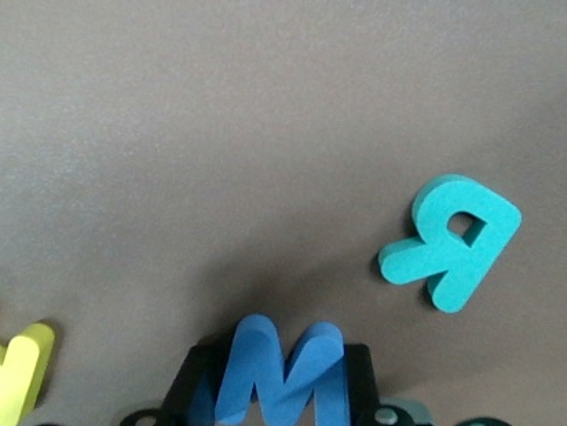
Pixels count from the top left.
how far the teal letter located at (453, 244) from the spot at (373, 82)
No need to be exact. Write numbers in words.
two inches
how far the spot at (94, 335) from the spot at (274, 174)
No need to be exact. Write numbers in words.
three inches
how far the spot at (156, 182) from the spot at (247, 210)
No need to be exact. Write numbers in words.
one inch
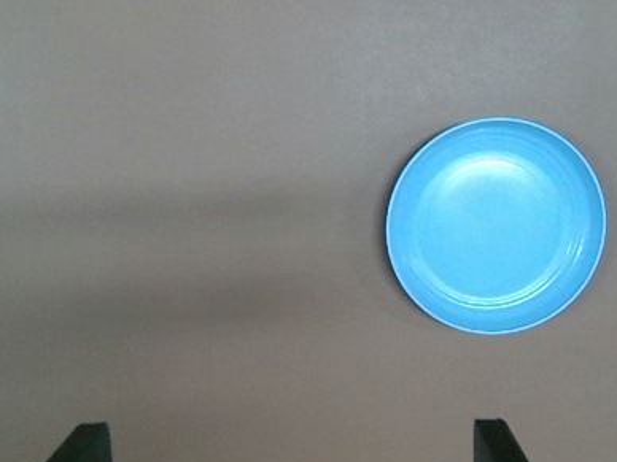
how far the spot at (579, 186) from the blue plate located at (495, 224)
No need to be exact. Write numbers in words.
three inches
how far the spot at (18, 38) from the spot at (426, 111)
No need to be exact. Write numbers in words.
fifteen inches
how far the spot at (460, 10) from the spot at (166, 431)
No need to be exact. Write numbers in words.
nineteen inches
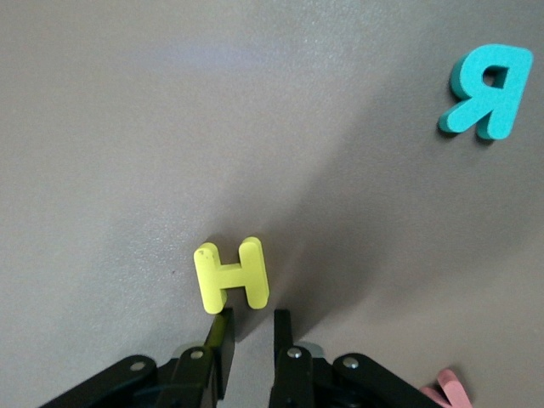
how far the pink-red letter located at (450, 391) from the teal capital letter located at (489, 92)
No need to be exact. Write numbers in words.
five inches
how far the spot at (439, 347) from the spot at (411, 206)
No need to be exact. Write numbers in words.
three inches
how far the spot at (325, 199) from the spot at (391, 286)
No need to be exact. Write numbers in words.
two inches
